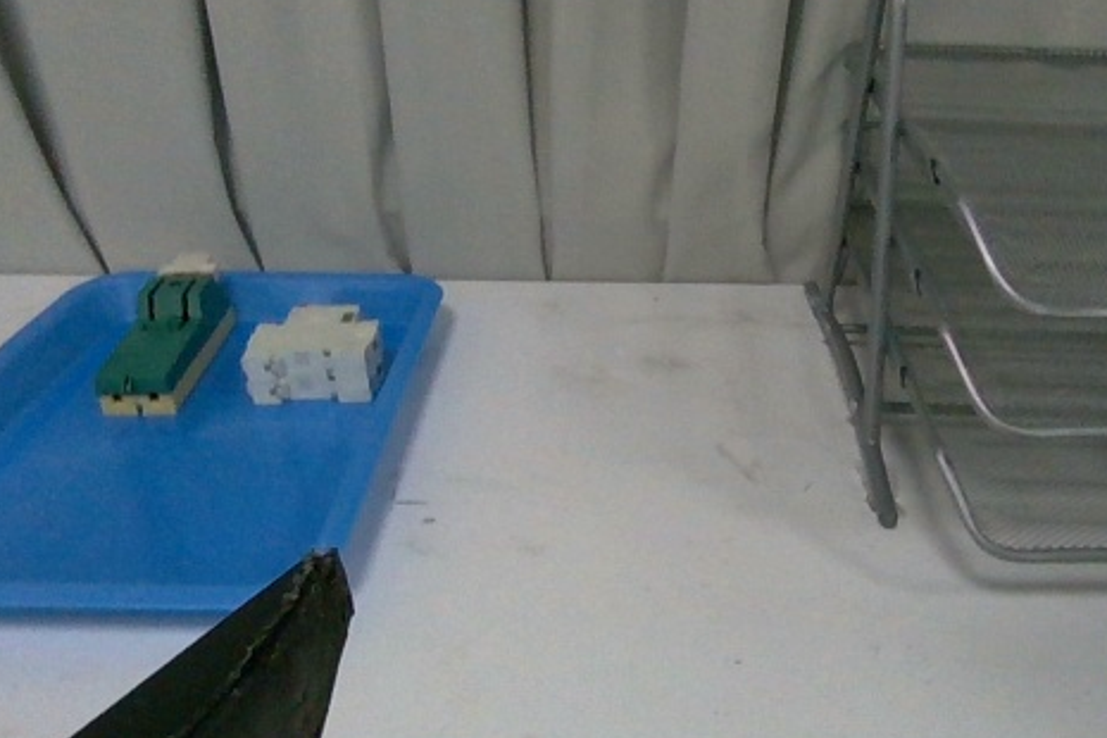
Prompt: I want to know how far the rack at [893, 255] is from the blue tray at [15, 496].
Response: approx. 505 mm

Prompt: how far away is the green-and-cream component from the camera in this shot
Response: approx. 611 mm

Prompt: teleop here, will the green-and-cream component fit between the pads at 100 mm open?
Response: yes

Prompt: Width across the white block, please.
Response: approx. 84 mm

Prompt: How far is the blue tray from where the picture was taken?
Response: approx. 523 mm

